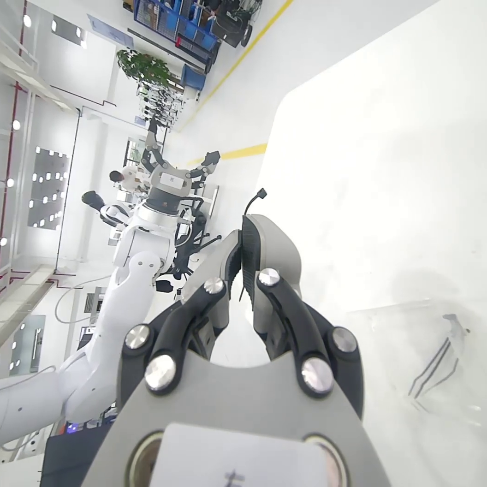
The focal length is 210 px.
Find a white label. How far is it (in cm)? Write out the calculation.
Pixel: (193, 457)
Opposite edges: (158, 455), (323, 455)
Size in pixels = 323 - 158 = 165 px
Real size: about 3.4 cm
Distance = focal length * real size / size in pixels = 210 * 3.4 / 165 = 4.3 cm
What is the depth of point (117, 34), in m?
4.051
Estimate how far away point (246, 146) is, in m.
2.299
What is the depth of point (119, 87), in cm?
557.9
